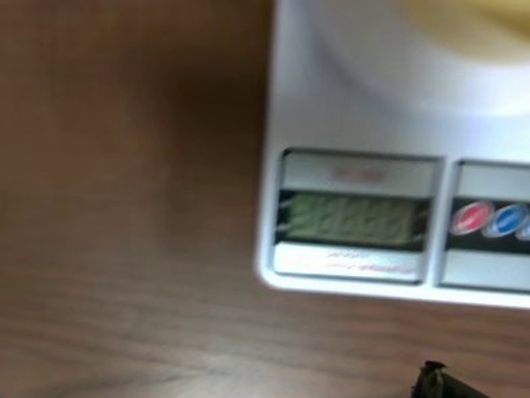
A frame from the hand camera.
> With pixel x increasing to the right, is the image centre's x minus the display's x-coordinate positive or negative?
negative
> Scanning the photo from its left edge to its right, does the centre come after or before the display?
before
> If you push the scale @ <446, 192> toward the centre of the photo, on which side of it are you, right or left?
right
